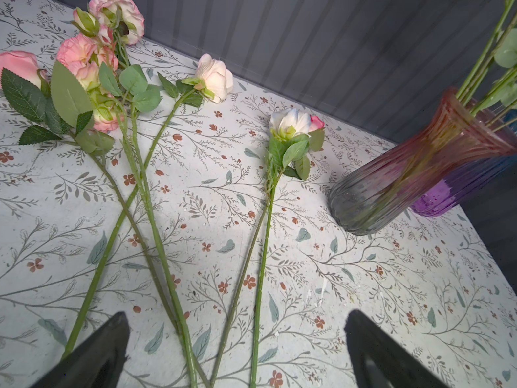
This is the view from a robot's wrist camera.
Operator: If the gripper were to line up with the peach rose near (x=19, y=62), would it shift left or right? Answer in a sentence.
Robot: For alignment with the peach rose near (x=19, y=62), the direction of travel is left.
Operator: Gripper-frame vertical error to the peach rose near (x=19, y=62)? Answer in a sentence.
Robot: The vertical component of the peach rose near (x=19, y=62)'s offset from the gripper axis, in the wrist image, is 10 centimeters up.
